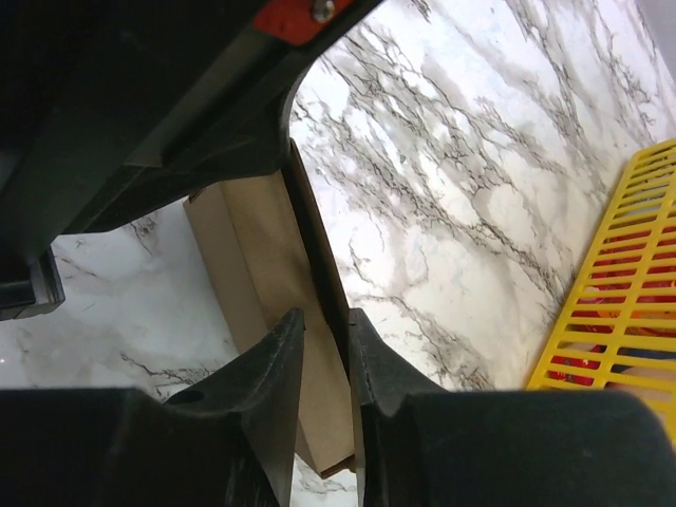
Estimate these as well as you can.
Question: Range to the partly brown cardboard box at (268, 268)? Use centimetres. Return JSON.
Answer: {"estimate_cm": 15.9}

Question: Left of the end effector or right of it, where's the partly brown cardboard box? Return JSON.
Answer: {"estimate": "left"}

